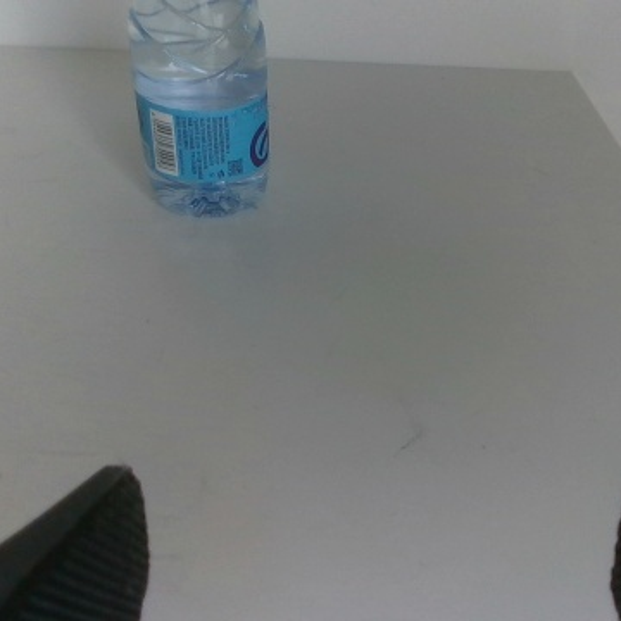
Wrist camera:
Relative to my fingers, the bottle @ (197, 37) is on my left.
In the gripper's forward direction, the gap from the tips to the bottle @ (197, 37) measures 28.6cm.
